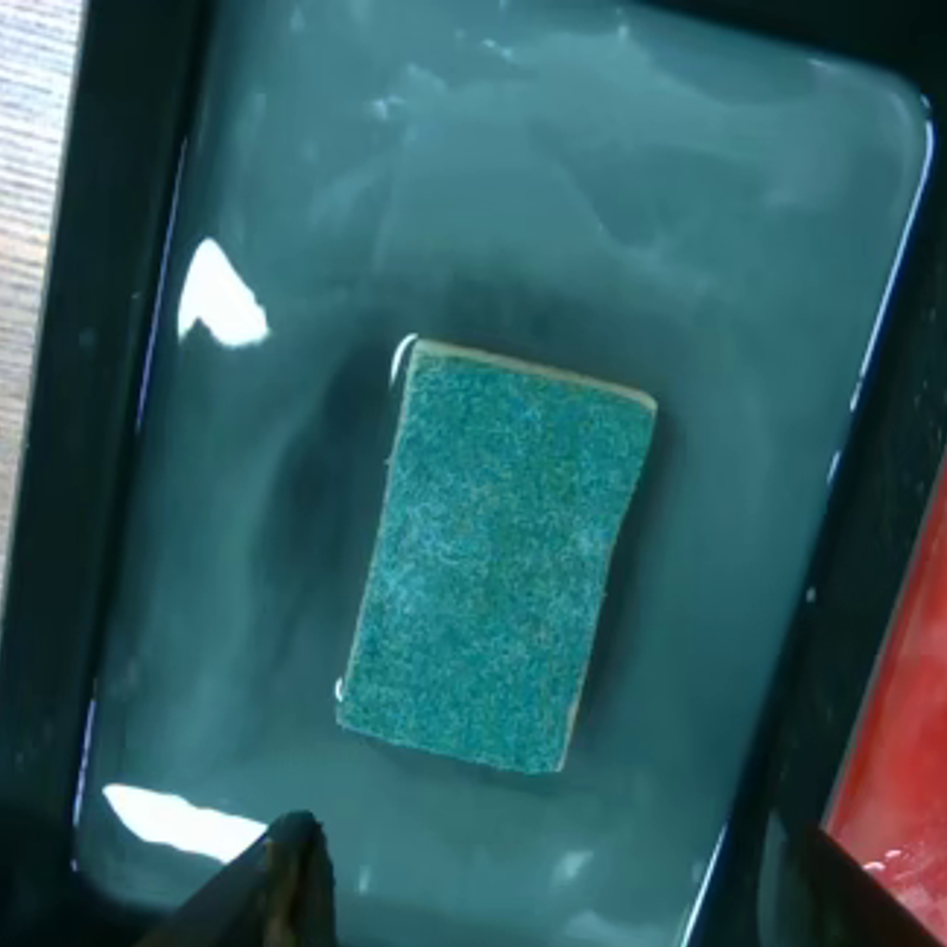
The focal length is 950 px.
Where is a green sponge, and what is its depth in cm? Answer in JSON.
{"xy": [524, 436], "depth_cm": 20.4}
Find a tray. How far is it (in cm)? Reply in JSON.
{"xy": [328, 150], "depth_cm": 21.9}
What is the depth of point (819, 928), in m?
0.073
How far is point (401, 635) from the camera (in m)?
0.215
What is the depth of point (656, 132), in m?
0.218
